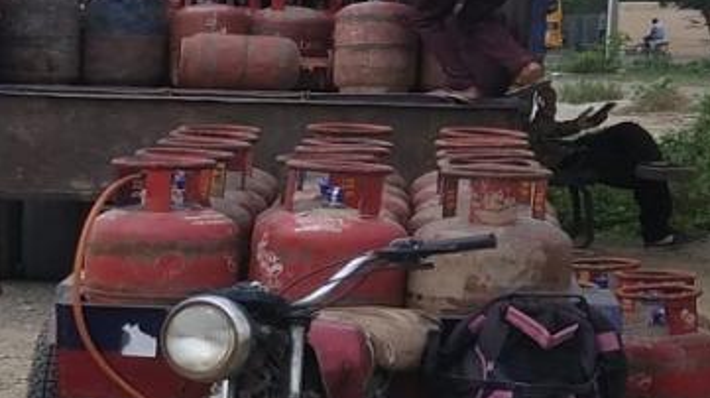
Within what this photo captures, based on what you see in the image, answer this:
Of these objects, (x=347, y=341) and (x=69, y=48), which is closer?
(x=347, y=341)

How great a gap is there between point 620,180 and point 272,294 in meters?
7.42

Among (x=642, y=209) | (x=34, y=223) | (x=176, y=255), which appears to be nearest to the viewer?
(x=176, y=255)

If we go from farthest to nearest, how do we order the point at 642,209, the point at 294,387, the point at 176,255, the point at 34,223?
the point at 642,209, the point at 34,223, the point at 176,255, the point at 294,387

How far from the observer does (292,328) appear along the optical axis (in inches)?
143

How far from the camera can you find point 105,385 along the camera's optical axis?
14.0 feet

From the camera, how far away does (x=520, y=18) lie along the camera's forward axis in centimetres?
897

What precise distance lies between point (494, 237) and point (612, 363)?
444 millimetres

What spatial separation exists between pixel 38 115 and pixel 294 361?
5013 millimetres

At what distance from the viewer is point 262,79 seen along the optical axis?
8237 mm

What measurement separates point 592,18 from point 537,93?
207 feet

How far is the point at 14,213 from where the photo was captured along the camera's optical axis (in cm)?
942

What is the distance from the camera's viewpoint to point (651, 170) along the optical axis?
10.5 meters

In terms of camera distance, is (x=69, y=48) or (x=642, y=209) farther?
(x=642, y=209)

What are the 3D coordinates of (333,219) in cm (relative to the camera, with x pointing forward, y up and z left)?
(432, -5, 6)

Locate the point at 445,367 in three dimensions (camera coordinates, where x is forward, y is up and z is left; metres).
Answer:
(4.09, -0.41, -0.22)

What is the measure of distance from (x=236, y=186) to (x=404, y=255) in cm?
129

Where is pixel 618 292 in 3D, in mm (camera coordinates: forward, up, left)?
(5730, -323, -911)

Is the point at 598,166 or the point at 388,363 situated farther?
the point at 598,166

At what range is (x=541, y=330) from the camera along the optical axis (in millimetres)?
3965

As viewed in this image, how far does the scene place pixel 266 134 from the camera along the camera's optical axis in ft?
26.1

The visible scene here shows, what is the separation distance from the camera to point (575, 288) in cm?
454

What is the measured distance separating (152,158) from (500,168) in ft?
3.05
